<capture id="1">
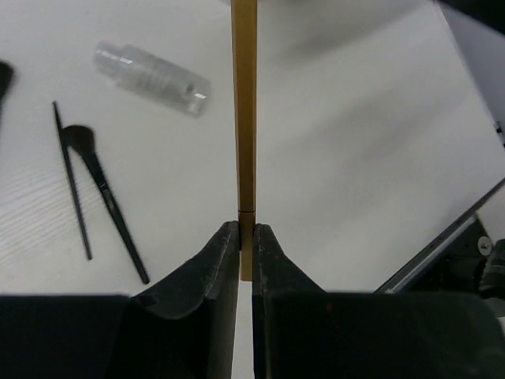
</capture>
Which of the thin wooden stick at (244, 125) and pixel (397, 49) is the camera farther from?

pixel (397, 49)

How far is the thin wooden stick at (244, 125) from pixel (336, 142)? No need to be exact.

40 centimeters

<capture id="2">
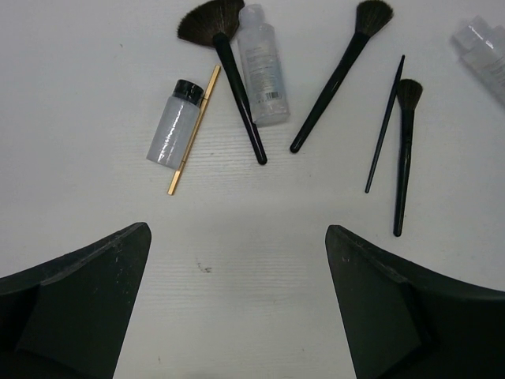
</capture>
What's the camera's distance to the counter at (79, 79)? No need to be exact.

34 centimeters

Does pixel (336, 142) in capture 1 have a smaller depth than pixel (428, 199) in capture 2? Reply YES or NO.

NO

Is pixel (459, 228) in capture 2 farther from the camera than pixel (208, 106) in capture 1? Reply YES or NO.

NO

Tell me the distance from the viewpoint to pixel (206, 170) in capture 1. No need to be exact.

42 centimeters

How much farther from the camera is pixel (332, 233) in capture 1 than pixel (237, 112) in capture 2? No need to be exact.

13 centimeters

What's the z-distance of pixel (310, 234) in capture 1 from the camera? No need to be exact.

46 centimeters

